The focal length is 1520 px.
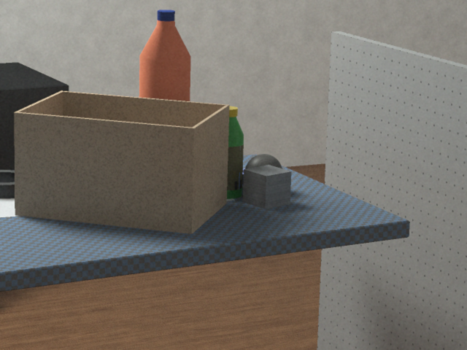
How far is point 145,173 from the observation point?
7.828 ft

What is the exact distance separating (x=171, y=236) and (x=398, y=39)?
14.918ft

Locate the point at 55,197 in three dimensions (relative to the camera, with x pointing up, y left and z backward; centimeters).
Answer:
(-3.7, 28.5, -243.8)

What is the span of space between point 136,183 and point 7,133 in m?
2.822

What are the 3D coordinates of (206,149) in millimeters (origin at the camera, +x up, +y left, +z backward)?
(41, 42, -2427)

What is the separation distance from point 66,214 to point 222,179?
0.891 feet

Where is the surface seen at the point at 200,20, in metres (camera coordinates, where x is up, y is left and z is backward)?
(0.644, 0.139, -6.348)

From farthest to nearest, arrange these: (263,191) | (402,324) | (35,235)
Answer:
1. (402,324)
2. (263,191)
3. (35,235)

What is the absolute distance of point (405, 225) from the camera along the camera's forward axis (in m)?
2.503

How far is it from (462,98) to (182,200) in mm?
560

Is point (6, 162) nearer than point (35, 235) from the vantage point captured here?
No

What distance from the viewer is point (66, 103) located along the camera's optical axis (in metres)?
2.609

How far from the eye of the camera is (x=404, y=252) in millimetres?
2821

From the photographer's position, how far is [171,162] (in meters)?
2.370

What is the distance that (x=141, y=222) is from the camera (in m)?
2.407

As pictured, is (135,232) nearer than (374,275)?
Yes

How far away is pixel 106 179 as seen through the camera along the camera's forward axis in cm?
240.6

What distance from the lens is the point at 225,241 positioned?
235.5 cm

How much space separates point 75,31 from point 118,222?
3789 millimetres

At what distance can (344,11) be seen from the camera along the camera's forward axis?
21.770 feet

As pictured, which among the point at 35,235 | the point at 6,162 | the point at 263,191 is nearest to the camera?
the point at 35,235

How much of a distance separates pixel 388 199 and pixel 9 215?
0.761 m

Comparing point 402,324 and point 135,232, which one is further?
point 402,324
